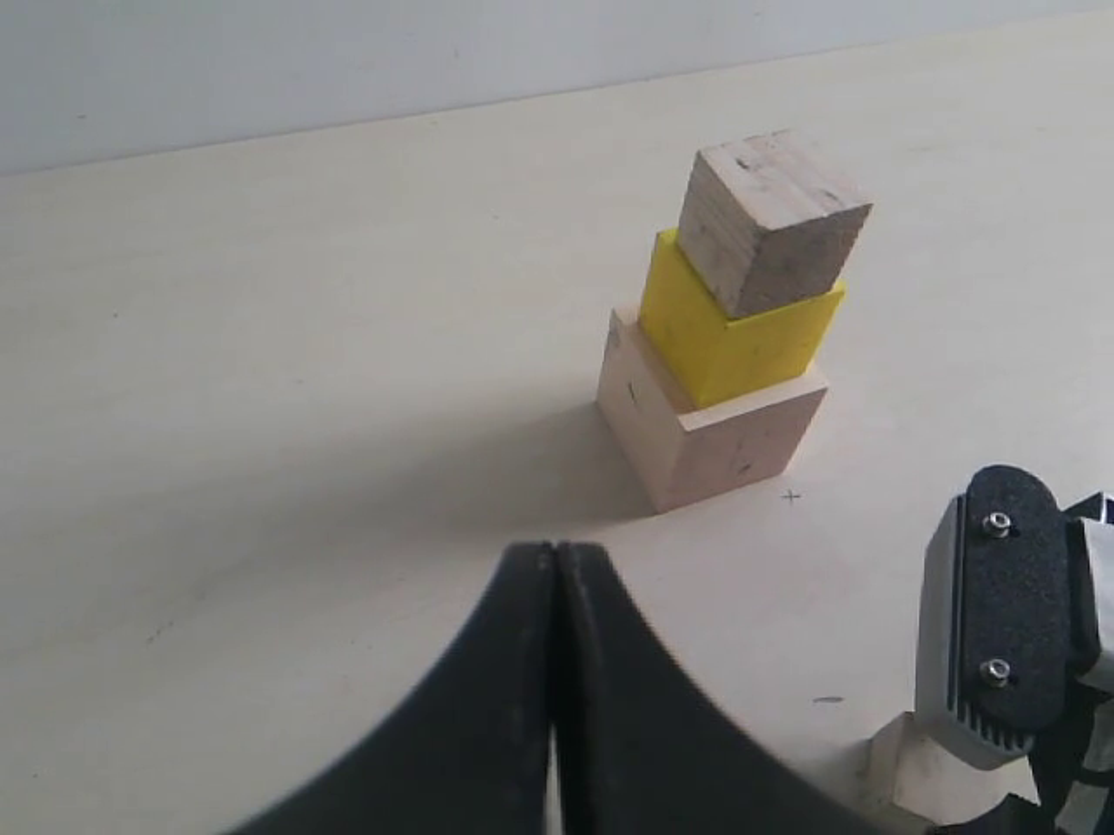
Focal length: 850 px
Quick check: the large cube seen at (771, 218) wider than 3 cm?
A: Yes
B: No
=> A
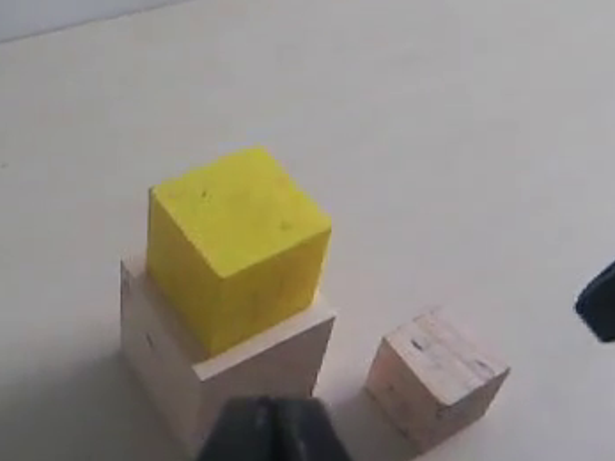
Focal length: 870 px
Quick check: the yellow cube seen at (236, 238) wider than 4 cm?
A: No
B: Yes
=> B
